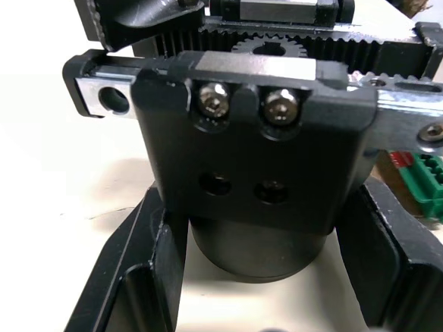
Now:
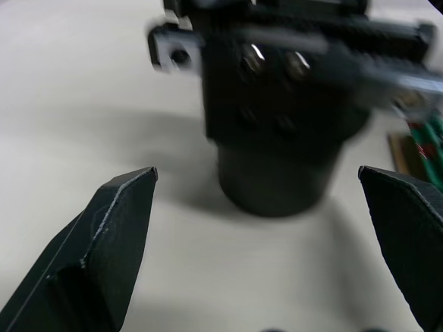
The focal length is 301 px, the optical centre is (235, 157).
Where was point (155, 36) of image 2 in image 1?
moved
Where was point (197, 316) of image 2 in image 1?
out of view
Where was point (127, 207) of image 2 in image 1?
on the gripper
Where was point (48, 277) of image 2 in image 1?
on the gripper
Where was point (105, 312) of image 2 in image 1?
on the gripper
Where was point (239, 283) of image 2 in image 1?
out of view
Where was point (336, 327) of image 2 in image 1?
out of view
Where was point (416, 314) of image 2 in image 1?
on the gripper
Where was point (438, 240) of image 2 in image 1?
on the gripper
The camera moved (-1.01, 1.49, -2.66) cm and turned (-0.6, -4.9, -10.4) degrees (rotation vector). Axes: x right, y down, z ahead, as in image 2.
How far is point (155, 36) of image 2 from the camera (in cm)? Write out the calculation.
In image 1: it moved, so can't triangulate
Depth by eye: about 8.8 cm
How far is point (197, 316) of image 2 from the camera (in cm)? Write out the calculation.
In image 1: out of view, so can't triangulate
Depth by eye: about 8.3 cm
